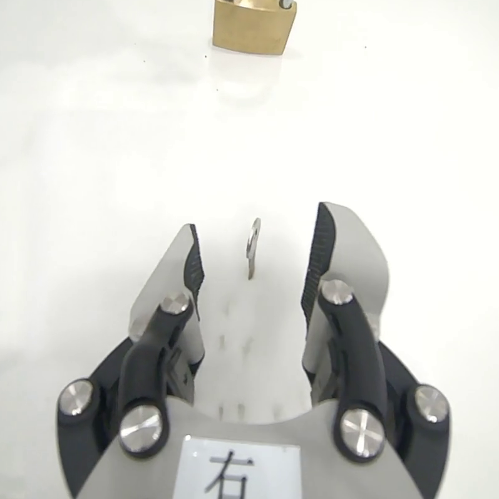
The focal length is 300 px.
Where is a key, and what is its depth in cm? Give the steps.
Position in the image: (253, 247)
Opposite edges: (247, 279), (256, 218)
Span in the image = √((256 − 247)² + (279 − 218)²) = 62 px
Actual span ≈ 3.2 cm
Distance from the camera = focal length × actual span ÷ span in the image = 300 × 3.2 ÷ 62 = 15.5 cm
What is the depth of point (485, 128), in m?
0.198
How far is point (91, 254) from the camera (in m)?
0.145
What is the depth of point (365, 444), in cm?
5.4
